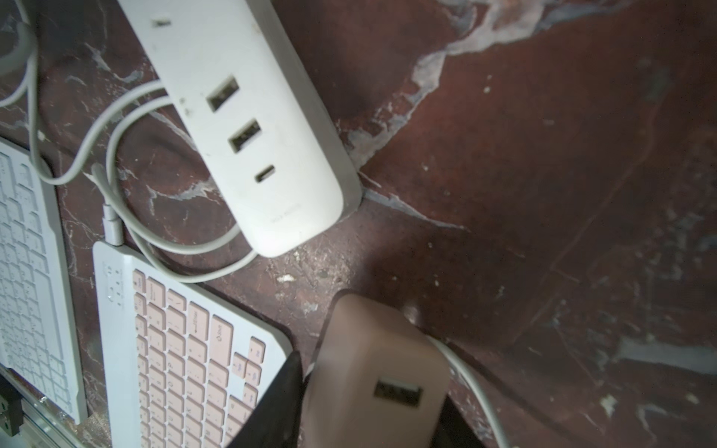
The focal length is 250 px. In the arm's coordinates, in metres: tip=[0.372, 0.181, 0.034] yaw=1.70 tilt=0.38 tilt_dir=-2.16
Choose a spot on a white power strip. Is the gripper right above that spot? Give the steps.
White power strip: at (252, 116)
Spot straight below the gripper: (367, 327)
Error right in the picture ≈ -0.032 m
Error up in the picture ≈ 0.082 m
Picture right, in the arm's axes = (cos(yaw), sin(yaw)) = (cos(1.70), sin(1.70)) = (-0.129, 0.992)
Picture up, in the arm's axes = (-sin(yaw), cos(yaw)) = (-0.992, -0.129)
Move = error right · picture right + error up · picture up = -0.032 · (-0.129, 0.992) + 0.082 · (-0.992, -0.129) = (-0.077, -0.042) m
Goal = tip + move = (0.372, 0.181) + (-0.077, -0.042) = (0.295, 0.139) m
Length of the move = √((-0.077)² + (-0.042)²) = 0.088 m
Lined up (within 0.02 m)? 0.088 ≥ 0.02, so no
